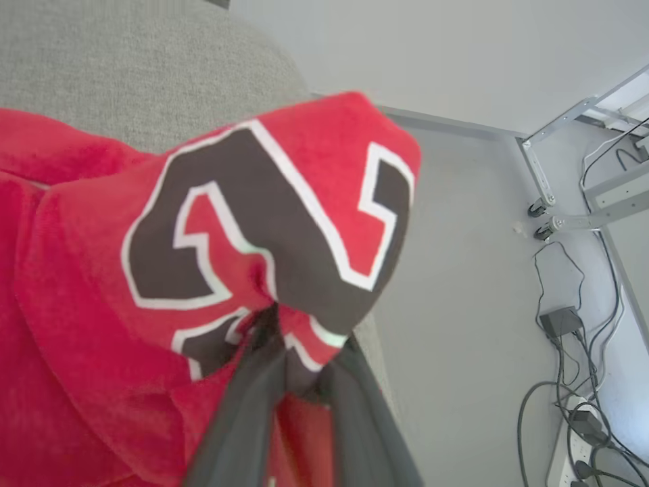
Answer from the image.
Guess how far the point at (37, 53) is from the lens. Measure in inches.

The depth is 7.9 inches.

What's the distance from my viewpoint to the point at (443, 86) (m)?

The point at (443, 86) sits about 0.754 metres away.

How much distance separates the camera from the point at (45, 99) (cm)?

Around 18.6 centimetres.

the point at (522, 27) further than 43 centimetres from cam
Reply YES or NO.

YES

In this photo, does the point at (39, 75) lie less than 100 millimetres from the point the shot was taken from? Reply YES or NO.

NO

